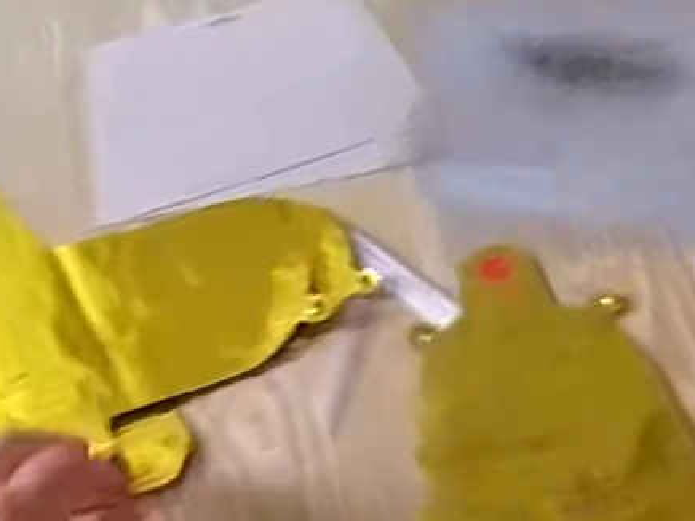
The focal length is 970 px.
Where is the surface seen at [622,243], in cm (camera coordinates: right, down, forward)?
(14.6, -0.9, 51.2)

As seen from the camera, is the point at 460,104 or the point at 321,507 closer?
the point at 321,507

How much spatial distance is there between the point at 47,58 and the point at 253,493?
0.370 meters

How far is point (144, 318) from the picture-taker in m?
0.502

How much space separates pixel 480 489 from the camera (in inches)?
17.15

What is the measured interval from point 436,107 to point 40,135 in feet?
0.830

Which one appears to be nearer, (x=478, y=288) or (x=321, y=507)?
(x=321, y=507)

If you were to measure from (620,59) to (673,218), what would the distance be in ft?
0.407

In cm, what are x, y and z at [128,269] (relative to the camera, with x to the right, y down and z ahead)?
(-11.8, 0.5, 52.5)

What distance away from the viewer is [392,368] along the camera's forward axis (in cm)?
47.7

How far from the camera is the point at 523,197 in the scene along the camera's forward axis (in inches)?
21.49

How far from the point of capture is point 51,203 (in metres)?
0.577

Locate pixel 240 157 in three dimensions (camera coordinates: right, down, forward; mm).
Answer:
(-65, -63, 595)

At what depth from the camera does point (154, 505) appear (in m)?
0.437

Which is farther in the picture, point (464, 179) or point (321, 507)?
point (464, 179)

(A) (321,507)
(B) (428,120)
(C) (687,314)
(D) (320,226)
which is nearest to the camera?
(A) (321,507)

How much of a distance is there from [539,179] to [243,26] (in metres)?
0.254

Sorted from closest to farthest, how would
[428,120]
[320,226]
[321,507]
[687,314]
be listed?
[321,507]
[687,314]
[320,226]
[428,120]

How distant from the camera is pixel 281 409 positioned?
1.527 ft

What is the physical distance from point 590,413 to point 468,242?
12.1 centimetres

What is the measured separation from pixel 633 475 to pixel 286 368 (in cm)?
17.0

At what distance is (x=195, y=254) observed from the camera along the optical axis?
0.525m

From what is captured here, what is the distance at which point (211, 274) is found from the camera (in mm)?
515
